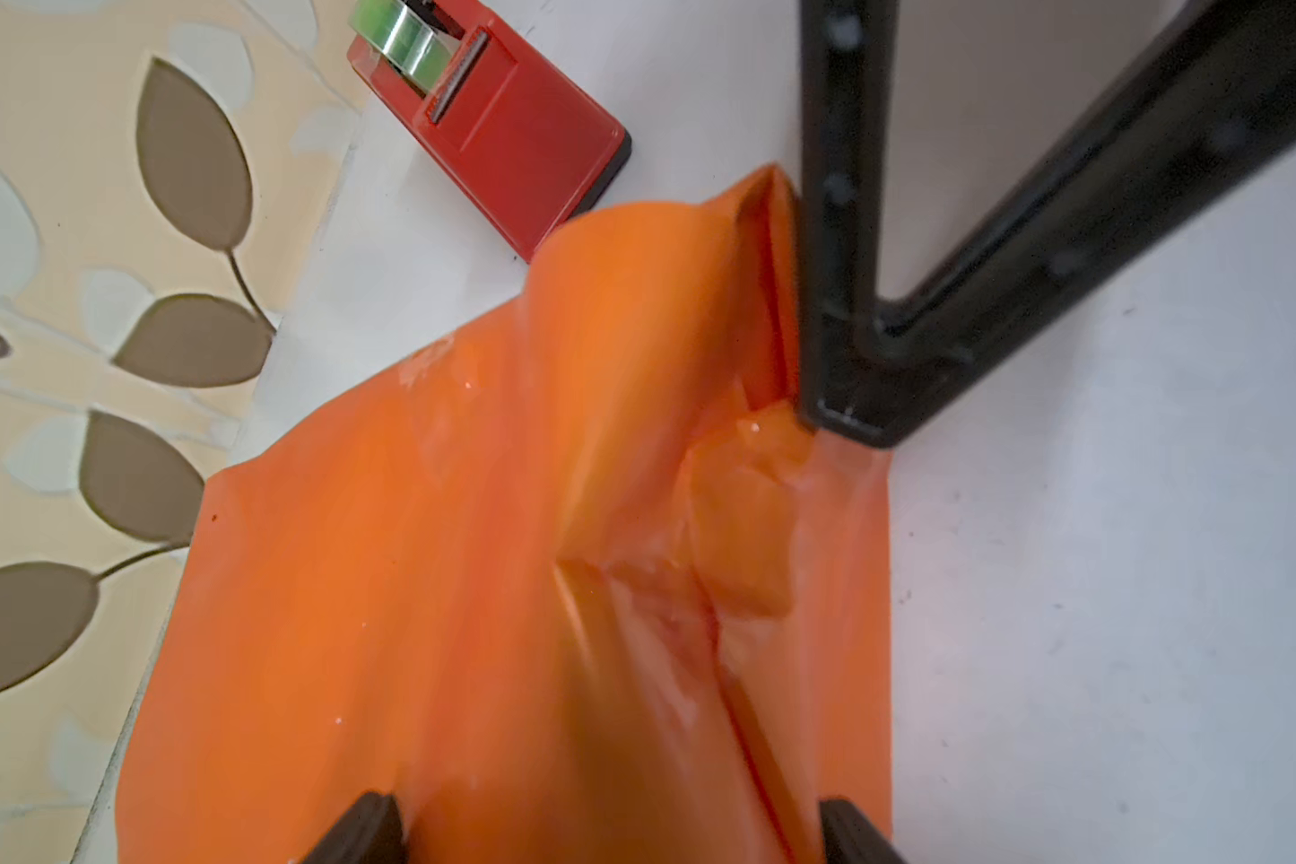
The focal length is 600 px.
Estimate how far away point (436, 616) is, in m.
0.10
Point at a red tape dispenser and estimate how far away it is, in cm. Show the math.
Pixel: (520, 138)
Edge pixels: (421, 145), (531, 46)
Size in the image = √((531 − 421)² + (145 − 46)²) = 148 px
Actual size ≈ 4.9 cm
Distance = focal length × actual size ÷ size in the image = 600 × 4.9 ÷ 148 = 19.9 cm
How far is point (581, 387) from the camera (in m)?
0.08
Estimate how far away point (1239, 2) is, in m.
0.06
